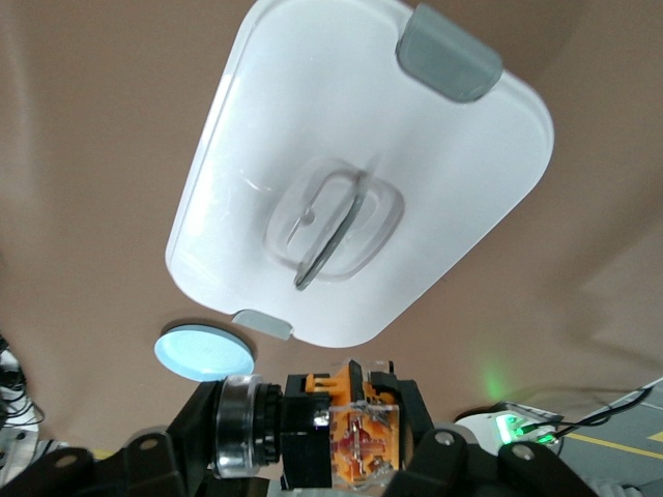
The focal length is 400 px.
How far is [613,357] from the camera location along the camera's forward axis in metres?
0.704

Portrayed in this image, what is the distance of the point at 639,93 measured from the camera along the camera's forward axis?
1.299 ft

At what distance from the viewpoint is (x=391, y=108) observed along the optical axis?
0.262 metres

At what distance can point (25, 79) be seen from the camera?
1.362 ft

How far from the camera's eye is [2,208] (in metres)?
0.541

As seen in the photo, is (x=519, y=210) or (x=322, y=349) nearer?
(x=519, y=210)

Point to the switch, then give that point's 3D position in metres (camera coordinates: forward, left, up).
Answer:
[352,425], at (0.132, -0.006, -0.058)

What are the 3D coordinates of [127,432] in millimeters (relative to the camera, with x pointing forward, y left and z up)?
(1060, 550, -487)

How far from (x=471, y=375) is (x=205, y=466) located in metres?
0.719

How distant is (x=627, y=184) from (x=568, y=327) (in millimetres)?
277

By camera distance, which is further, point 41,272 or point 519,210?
point 41,272

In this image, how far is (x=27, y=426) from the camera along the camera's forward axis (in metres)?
1.025

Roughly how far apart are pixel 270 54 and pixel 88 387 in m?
0.936

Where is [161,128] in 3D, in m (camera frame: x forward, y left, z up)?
(0.447, 0.193, 0.136)

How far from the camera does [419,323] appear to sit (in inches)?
26.04

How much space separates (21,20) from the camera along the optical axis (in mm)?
378

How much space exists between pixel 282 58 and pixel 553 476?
0.243 m

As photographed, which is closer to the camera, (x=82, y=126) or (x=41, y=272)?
(x=82, y=126)
